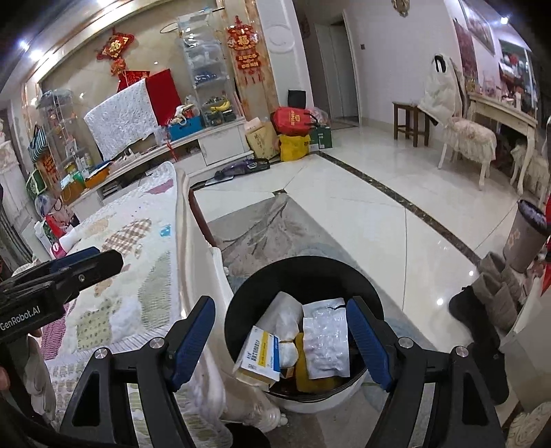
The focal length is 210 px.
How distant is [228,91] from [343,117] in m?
2.577

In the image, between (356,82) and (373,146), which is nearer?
(373,146)

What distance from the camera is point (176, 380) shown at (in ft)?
0.198

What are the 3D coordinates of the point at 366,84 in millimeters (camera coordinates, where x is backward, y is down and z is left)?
(-2248, -2349, -1302)

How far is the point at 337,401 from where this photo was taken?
1.172 ft

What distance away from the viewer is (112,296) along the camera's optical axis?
8.51 inches

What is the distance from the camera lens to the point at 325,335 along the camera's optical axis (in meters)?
0.291

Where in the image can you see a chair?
(465,138)

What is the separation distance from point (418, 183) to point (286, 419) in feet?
5.126

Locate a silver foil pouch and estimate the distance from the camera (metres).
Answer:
(327,338), 0.287 metres

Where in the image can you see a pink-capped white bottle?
[65,246]

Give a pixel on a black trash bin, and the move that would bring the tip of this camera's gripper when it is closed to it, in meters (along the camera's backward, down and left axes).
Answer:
(307, 272), offset (-0.203, 0.007, -0.046)

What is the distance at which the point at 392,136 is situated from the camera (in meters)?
2.182

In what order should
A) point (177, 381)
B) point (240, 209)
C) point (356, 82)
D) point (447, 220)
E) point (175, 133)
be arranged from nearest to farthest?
point (177, 381), point (447, 220), point (240, 209), point (175, 133), point (356, 82)

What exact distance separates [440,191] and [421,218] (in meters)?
0.447

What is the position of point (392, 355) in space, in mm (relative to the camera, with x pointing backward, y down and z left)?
(-65, 43, -45)

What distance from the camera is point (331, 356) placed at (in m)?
0.270

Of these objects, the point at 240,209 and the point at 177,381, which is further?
the point at 240,209

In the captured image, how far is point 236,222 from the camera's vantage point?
1206mm

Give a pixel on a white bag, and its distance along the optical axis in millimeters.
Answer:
(282, 314), 321 millimeters

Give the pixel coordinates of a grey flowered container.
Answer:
[527,238]

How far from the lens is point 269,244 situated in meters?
1.006

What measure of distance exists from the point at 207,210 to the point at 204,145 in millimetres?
651
